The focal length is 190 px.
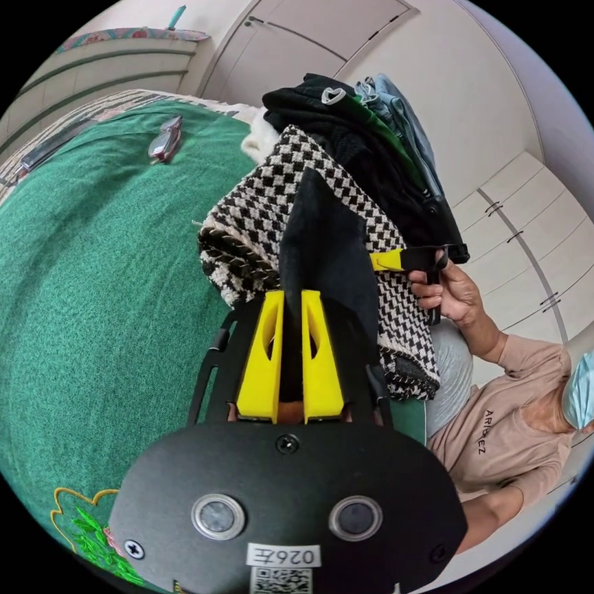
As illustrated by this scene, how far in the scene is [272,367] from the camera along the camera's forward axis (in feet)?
0.247

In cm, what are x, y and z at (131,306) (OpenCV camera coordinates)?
(-14.2, 0.9, 13.0)

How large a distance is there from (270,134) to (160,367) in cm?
40.8

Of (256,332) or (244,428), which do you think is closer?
(244,428)

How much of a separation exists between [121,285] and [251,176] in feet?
0.682

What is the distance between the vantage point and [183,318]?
152 mm

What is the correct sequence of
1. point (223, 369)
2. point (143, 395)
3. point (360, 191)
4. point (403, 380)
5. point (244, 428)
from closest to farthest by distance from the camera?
point (244, 428)
point (223, 369)
point (143, 395)
point (403, 380)
point (360, 191)

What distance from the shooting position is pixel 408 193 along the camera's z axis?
1.042 ft

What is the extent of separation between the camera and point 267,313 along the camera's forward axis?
0.102 metres

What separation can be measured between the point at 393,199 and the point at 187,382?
0.414 meters

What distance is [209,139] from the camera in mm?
289

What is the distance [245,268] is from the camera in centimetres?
18.1

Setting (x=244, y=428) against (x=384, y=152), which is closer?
(x=244, y=428)

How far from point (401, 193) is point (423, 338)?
0.279 m

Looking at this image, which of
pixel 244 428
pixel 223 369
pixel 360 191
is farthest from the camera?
pixel 360 191

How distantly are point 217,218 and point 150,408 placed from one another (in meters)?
0.171

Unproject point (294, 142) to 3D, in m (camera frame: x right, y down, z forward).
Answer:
(-0.003, -0.220, 0.224)

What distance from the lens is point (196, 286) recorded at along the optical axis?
17.1 cm

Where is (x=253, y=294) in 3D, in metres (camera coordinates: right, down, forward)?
(-0.043, -0.002, 0.184)

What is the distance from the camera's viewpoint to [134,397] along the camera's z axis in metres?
0.103

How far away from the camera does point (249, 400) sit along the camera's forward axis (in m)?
0.064

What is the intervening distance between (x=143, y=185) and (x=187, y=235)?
0.115 m

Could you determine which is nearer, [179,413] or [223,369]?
[223,369]
